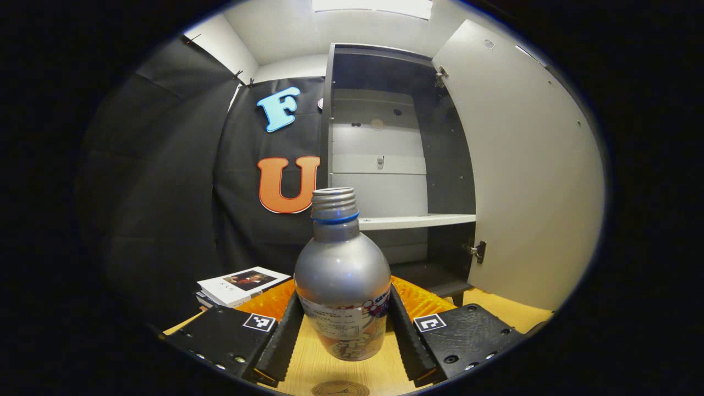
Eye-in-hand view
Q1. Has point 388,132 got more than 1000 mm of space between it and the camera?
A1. no

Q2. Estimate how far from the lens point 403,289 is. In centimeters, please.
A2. Depth: 11.1 cm.

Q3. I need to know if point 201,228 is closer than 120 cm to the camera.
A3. yes

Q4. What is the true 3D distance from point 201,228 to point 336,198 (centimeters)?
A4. Roughly 83.3 cm in a straight line.

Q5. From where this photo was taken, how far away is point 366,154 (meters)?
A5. It's 0.586 m away.

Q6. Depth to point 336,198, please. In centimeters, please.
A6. That's 9.0 cm.

